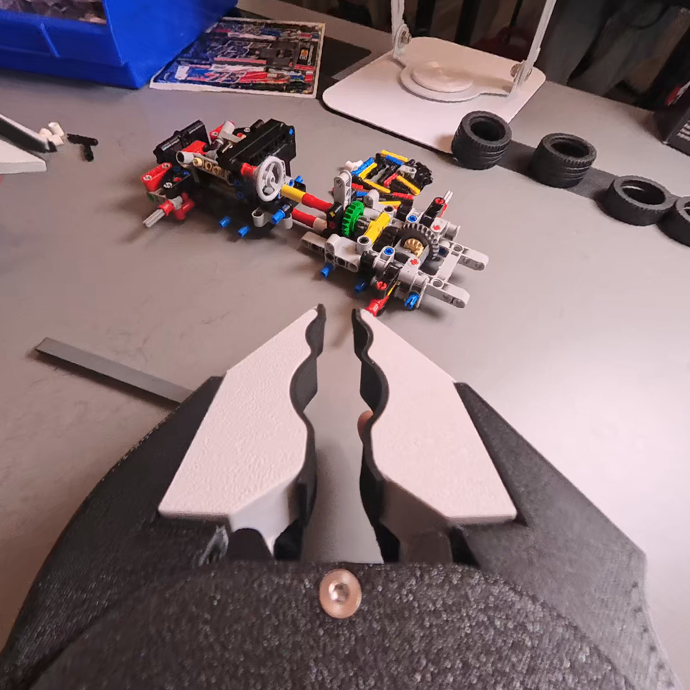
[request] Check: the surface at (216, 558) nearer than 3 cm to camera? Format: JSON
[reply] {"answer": false}
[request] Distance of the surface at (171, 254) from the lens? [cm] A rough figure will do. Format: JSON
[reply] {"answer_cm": 23}
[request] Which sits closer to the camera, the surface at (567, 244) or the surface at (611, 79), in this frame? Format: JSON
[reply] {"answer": "surface at (567, 244)"}
